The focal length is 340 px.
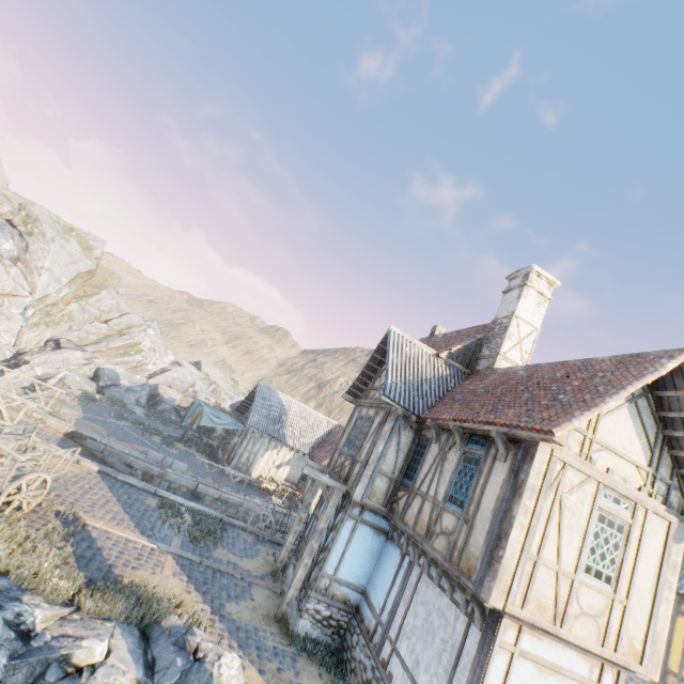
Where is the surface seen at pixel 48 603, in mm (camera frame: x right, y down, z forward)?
(-5626, 5011, 6559)

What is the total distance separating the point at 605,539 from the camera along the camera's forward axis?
6.71 metres

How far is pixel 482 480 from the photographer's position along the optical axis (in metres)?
7.40

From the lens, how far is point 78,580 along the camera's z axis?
24.0 ft

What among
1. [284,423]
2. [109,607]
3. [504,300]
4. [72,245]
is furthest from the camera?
[72,245]

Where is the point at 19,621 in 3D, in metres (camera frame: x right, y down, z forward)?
(-5.55, 4.82, 5.89)

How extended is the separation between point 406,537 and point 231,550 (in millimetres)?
7284

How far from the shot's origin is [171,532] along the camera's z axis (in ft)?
38.6

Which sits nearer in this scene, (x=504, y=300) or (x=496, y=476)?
(x=496, y=476)

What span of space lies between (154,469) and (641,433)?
1928 cm

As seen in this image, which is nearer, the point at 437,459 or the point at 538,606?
the point at 538,606

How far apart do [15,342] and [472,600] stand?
35357mm

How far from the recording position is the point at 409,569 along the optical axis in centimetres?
892

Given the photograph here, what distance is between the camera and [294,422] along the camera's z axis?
2623 cm

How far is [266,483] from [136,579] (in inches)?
595

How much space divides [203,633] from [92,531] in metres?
4.73

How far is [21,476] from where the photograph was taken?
8.91m

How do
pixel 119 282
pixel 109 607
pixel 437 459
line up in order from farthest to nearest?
1. pixel 119 282
2. pixel 437 459
3. pixel 109 607

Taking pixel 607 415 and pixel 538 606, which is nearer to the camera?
pixel 538 606

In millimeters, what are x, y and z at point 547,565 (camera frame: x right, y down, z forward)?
(3783, 4117, 6289)

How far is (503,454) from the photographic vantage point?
708 centimetres

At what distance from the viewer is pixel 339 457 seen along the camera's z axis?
42.9ft

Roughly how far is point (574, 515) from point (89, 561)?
11.1 metres
